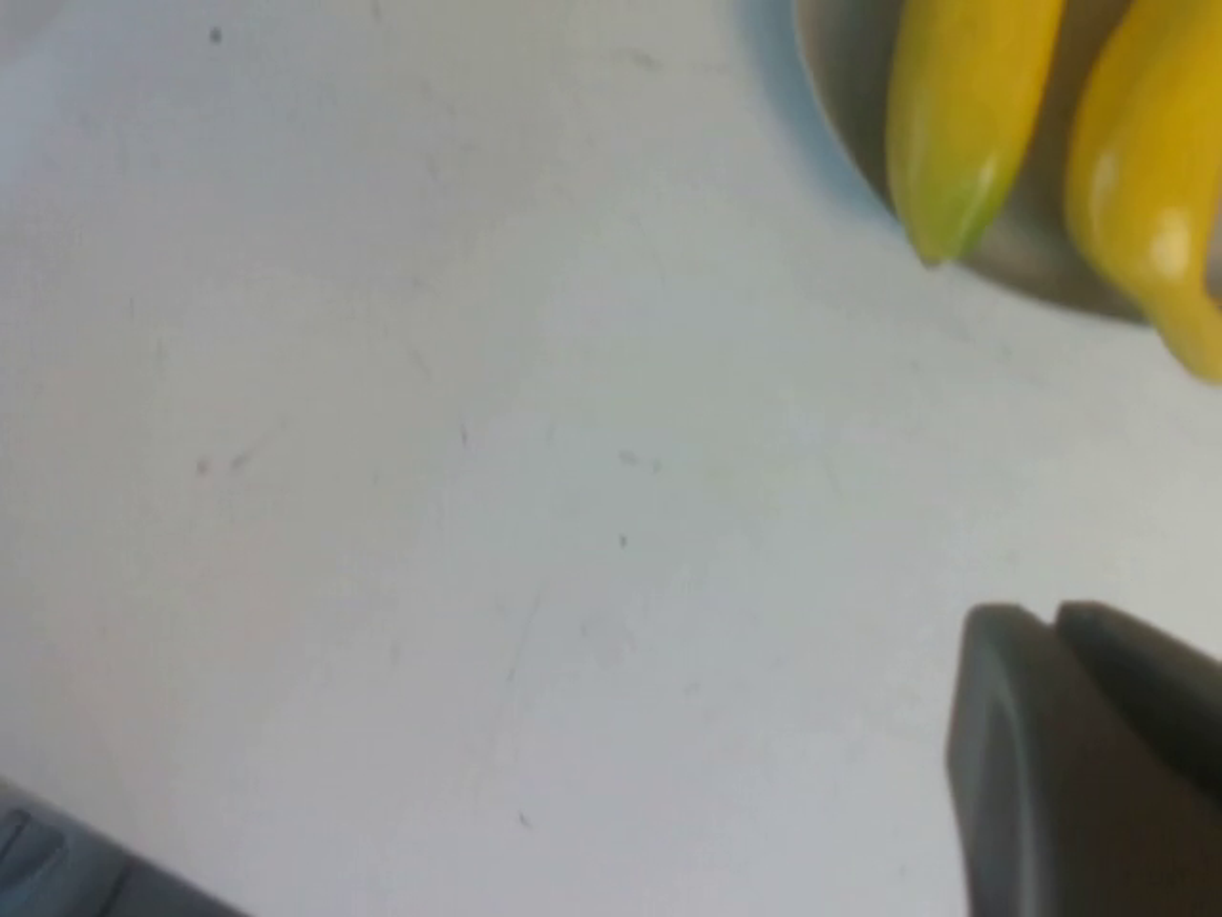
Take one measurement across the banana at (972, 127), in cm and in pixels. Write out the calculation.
True size ≈ 3.3 cm
Opposite edges: (888, 112), (1030, 139)
Apparent size = √((1030 - 888)² + (139 - 112)²) = 145 px
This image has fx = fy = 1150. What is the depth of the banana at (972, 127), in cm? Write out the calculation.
Depth = focal length × true size / apparent size = 1150 × 3.3 / 145 = 26.2 cm
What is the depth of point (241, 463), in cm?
34.7
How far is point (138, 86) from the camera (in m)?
0.337
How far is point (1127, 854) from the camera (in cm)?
7.2
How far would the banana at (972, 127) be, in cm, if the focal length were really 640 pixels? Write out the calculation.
Depth = focal length × true size / apparent size = 640 × 3.3 / 145 = 14.6 cm
